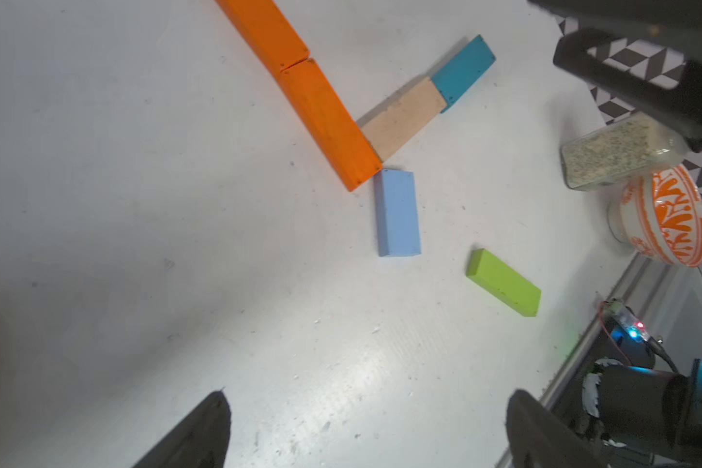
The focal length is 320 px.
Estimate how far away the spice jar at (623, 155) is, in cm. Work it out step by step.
Real size ≈ 5.4 cm
Edges: (613, 123), (631, 179)
Apparent size = √((631 − 613)² + (179 − 123)²) = 59 px
Distance from the camera = focal length × real size ÷ apparent size = 320 × 5.4 ÷ 59 = 29.3 cm
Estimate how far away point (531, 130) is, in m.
0.352
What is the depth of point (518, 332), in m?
0.287
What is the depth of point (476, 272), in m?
0.266
